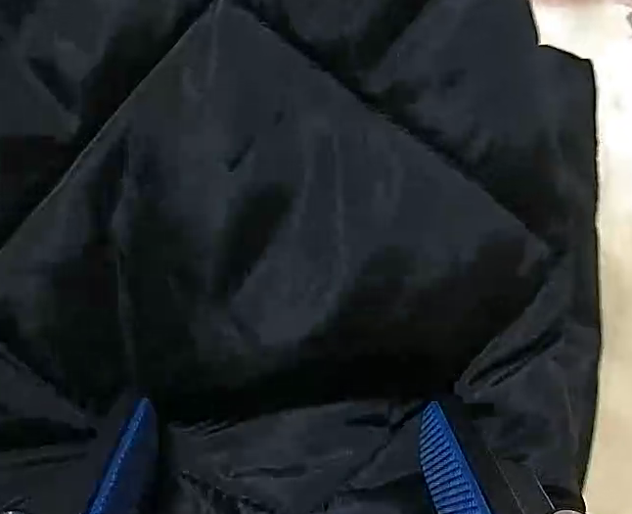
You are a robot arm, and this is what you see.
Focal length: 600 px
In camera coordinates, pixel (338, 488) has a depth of 11.4 cm.
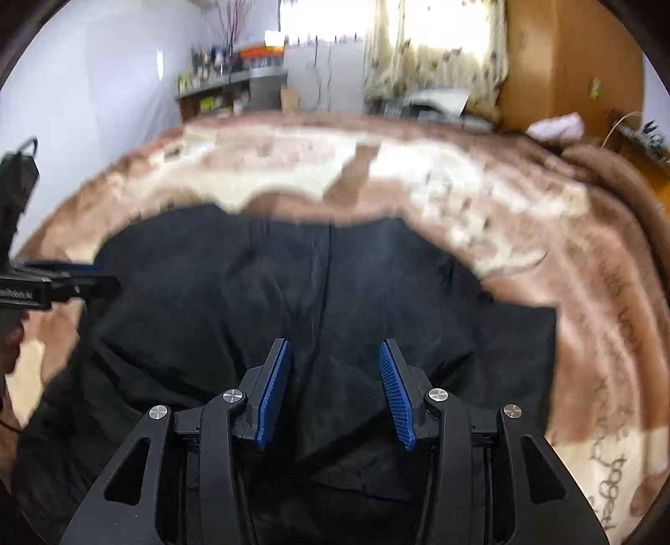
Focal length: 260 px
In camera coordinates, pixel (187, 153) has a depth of 66.4 cm.
